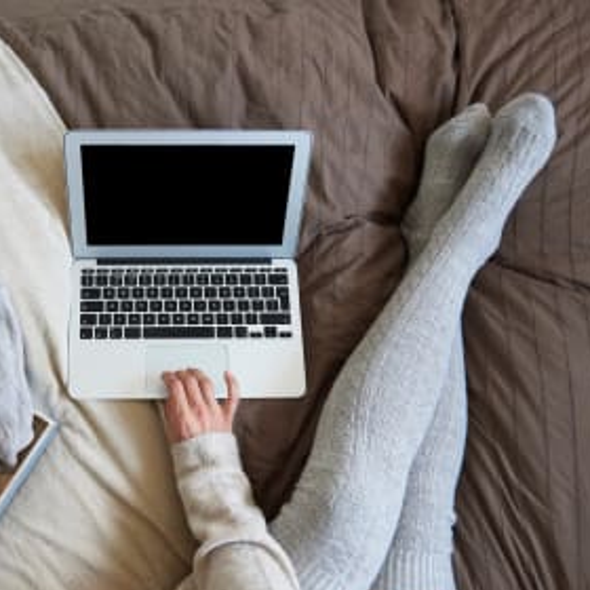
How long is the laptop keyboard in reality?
0.28 m
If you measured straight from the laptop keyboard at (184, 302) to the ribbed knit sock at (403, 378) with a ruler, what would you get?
0.30 m
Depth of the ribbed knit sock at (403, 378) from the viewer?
1.45 m
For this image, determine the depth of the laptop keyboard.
1.53 m
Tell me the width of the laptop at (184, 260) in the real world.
0.29 m
